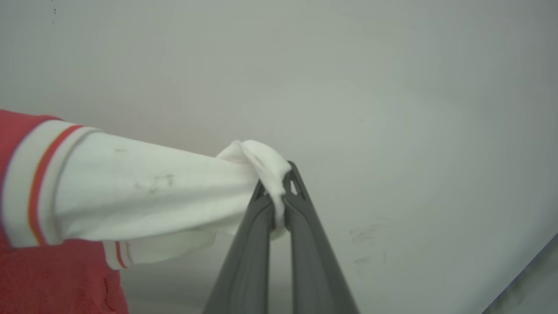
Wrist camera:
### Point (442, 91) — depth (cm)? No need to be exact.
39 cm

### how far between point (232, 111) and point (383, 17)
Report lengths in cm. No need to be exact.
30 cm

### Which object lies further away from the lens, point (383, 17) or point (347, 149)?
point (347, 149)

